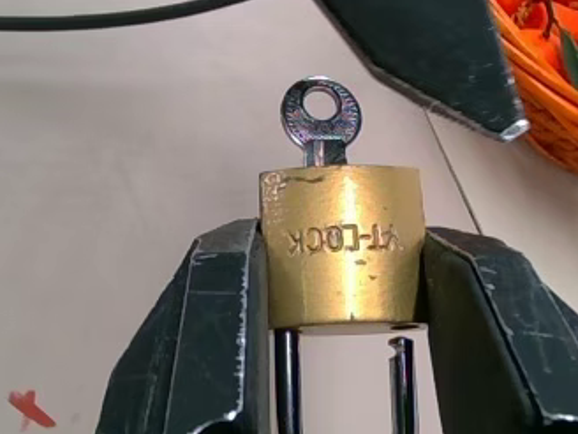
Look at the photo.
What's the depth of pixel 423,265 in this frame? Measure in metres. Answer: 0.098 m
Locate the key and estimate the distance from the camera (metres). (Use "none" if it's out of view.) Answer: 318,122, 0.109 m
